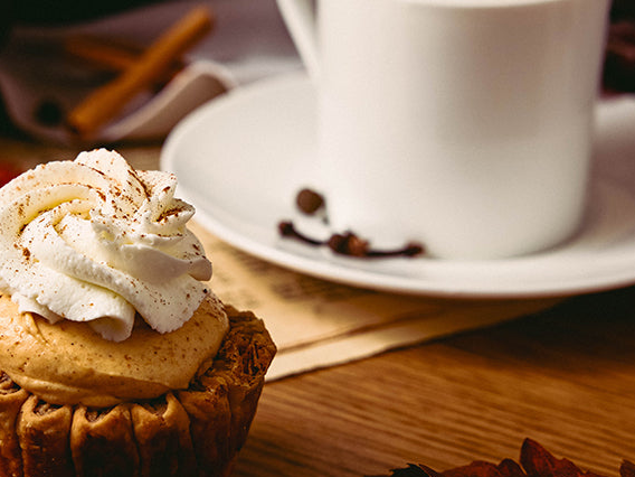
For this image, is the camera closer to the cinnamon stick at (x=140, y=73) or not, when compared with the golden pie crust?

Nope

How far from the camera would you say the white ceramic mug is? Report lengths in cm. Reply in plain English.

40.1 cm from the camera.

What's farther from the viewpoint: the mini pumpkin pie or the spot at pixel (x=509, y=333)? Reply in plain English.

That would be the spot at pixel (x=509, y=333).

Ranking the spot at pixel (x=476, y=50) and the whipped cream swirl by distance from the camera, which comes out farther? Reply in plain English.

The spot at pixel (x=476, y=50), I'd say.

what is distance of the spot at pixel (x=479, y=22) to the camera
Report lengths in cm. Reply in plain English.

That's 39.4 cm.

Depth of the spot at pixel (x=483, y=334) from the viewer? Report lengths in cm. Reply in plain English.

Roughly 40.9 cm.

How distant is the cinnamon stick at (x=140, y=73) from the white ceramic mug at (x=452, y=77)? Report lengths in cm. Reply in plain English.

It's about 14.8 cm.

